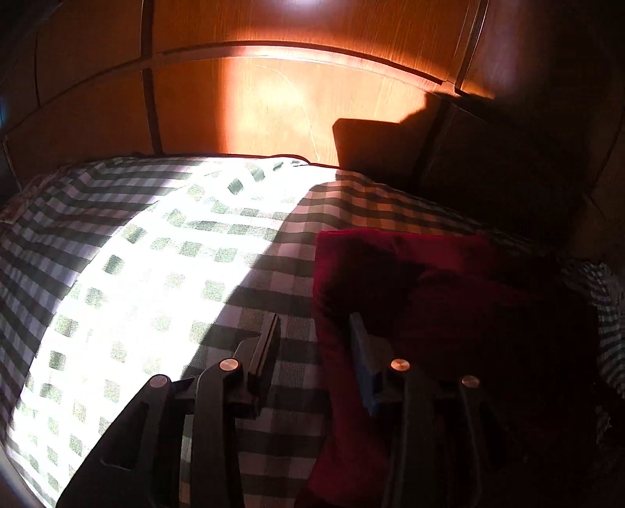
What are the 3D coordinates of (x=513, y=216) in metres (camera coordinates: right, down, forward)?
(0.394, -0.088, 0.337)

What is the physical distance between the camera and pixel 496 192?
0.32 m

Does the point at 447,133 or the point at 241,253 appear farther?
the point at 447,133

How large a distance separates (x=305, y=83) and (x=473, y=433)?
351 mm

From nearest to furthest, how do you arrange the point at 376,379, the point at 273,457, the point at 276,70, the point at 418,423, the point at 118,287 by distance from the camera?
1. the point at 418,423
2. the point at 376,379
3. the point at 273,457
4. the point at 118,287
5. the point at 276,70

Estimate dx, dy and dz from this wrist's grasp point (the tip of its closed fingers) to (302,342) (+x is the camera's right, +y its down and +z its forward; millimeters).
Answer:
(-5, 16, 15)

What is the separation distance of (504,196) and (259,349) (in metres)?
0.46

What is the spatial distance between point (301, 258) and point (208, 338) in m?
0.09

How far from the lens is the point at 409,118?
267 mm

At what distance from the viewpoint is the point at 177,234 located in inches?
7.11

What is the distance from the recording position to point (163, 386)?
6.4 cm

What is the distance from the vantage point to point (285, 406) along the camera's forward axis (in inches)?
4.63

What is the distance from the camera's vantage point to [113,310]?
0.12 m

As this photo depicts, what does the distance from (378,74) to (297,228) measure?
0.23 meters

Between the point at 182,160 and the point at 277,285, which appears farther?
the point at 182,160

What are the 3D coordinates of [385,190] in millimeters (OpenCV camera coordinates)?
(101, -95, 302)

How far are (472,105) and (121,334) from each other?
1.494 feet

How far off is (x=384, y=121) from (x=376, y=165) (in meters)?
0.07

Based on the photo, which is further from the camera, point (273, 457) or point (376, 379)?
point (273, 457)

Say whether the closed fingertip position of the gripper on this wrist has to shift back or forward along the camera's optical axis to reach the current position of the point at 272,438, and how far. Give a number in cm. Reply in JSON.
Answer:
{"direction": "back", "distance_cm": 2.7}

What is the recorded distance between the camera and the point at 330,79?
242mm

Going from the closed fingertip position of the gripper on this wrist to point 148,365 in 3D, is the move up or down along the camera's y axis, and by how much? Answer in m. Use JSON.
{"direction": "down", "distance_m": 0.027}

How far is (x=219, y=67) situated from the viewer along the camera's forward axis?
0.23m

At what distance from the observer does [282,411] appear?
0.12 meters

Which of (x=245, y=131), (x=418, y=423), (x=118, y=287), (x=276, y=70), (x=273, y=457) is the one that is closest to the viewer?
(x=418, y=423)

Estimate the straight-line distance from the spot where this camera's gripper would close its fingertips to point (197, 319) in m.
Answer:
0.07

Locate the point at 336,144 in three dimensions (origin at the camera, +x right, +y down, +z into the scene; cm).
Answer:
(3.8, -16.6, 31.2)
